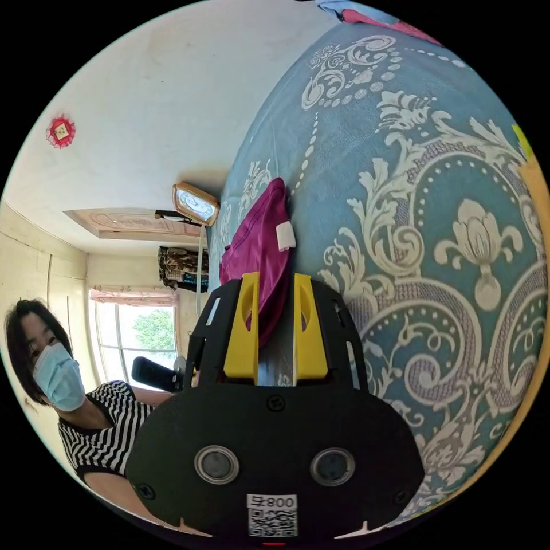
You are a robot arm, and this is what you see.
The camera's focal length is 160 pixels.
does pixel 138,275 sit further than 4.7 m away from the lens
no
Report the depth value at pixel 181,156. Use m.
about 0.68 m
For this image, determine the depth of pixel 165,270. Use m.
about 2.42 m
Which of the two, pixel 183,256 or pixel 344,167, is further from the camera?
pixel 183,256
Which one is more distant from the lens: pixel 373,177 or pixel 188,258?
pixel 188,258
Distance, pixel 138,275 to pixel 344,167 in m?
about 4.14 m
